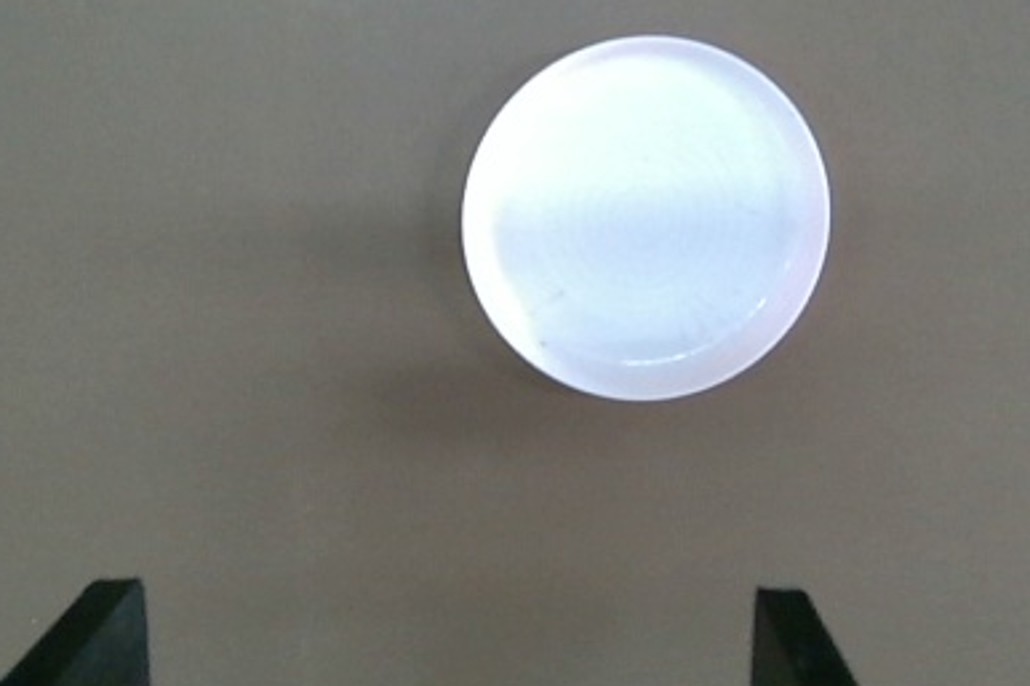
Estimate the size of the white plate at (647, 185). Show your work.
True size ≈ 18.4 cm
Opposite edges: (516, 348), (774, 89)
Size in pixels = √((774 - 516)² + (348 - 89)²) = 366 px
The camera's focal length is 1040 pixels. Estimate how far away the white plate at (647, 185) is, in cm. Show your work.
Depth = focal length · true size / size in pixels = 1040 · 18.4 / 366 = 52.3 cm
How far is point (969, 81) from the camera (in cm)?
52.8
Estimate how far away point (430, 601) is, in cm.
57.0
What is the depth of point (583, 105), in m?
0.520
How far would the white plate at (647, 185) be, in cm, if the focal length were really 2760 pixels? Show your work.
Depth = focal length · true size / size in pixels = 2760 · 18.4 / 366 = 138.8 cm
